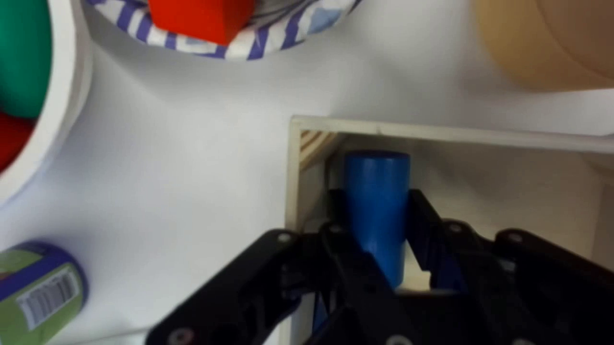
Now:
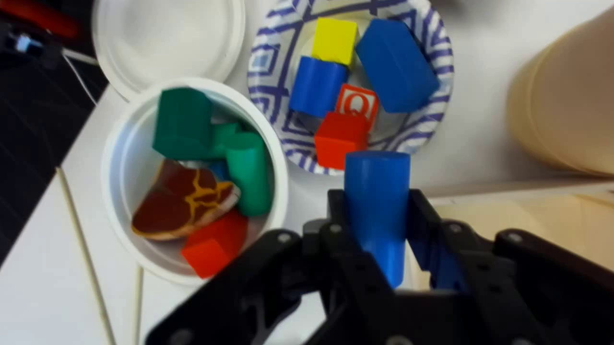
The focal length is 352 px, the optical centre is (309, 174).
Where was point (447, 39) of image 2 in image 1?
out of view
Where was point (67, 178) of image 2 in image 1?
out of view
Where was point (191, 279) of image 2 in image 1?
out of view
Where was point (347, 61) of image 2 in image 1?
out of view
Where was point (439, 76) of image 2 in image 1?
out of view
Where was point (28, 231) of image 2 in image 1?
out of view
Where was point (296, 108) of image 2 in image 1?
out of view
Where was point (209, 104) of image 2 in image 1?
out of view
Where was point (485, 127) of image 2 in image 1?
[442, 14]
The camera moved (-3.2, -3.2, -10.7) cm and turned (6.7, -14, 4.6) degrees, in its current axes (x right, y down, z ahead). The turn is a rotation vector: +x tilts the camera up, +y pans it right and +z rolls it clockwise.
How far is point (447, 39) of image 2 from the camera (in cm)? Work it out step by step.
Same point in image 1: out of view, so can't triangulate
Depth ≈ 24.0 cm
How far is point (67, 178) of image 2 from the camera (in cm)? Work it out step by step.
Same point in image 1: out of view, so can't triangulate
Depth ≈ 36.2 cm
